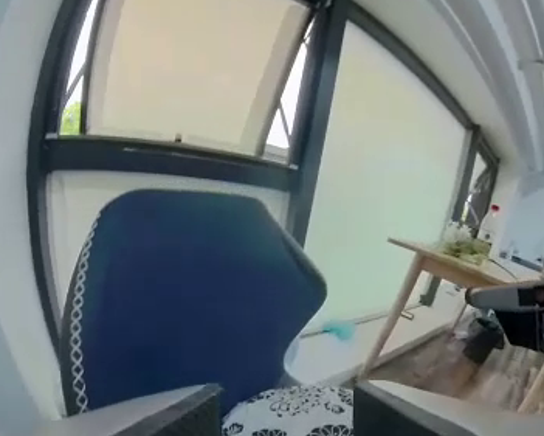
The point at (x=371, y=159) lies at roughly 1148 millimetres from the camera.
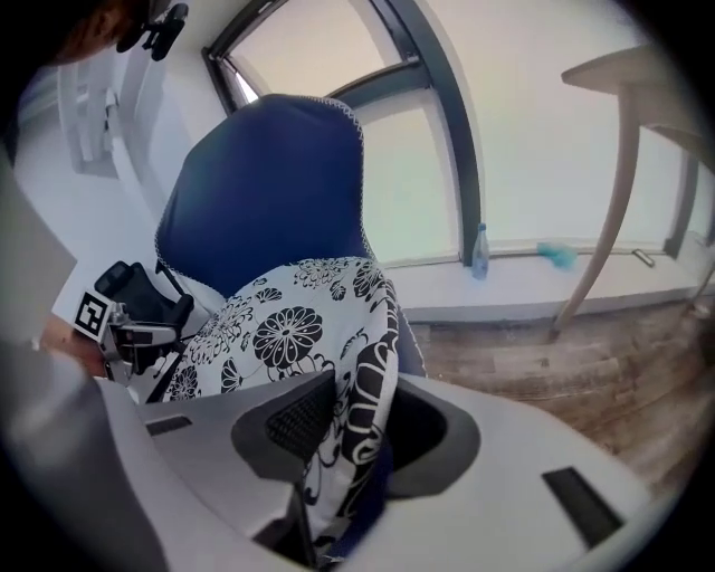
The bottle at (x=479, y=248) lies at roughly 554 millimetres from the camera.
